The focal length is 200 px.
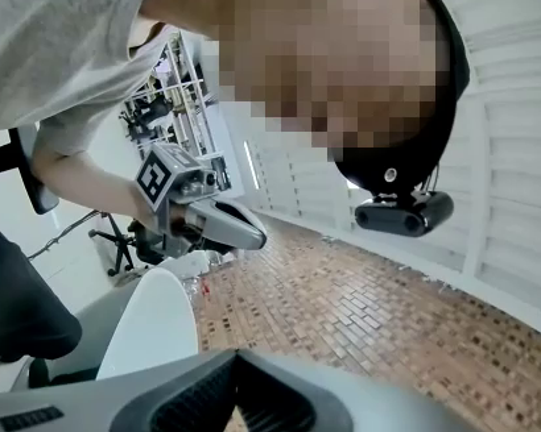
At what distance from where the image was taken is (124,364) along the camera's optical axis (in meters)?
0.38

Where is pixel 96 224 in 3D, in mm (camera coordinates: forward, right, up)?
(1324, -1475, -18)

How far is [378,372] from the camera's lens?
74.3 centimetres

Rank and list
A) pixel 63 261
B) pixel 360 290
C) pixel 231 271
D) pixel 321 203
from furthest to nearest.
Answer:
pixel 321 203 → pixel 231 271 → pixel 360 290 → pixel 63 261

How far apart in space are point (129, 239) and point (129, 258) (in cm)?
19.8

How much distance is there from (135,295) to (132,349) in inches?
7.86

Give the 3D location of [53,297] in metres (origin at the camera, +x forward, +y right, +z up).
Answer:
(0.252, -0.468, -0.160)

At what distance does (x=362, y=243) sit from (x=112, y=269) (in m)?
2.49

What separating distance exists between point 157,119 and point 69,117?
4068 mm

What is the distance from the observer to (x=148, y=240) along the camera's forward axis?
1415 mm

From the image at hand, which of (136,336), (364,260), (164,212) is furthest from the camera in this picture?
(364,260)

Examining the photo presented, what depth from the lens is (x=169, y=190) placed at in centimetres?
23.9

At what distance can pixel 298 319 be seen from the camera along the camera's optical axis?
121.8 cm

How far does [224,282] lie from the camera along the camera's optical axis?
189.6cm

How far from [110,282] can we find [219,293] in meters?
0.99

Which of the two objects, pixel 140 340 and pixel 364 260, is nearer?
pixel 140 340

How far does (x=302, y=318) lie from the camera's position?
1.23 metres

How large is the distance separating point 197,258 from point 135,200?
187.7 centimetres

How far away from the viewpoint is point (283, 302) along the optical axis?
1.44m

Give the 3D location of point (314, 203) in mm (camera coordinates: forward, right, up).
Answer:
(3477, 755, 220)

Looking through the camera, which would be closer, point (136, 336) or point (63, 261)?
point (136, 336)

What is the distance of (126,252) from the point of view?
4.749 feet
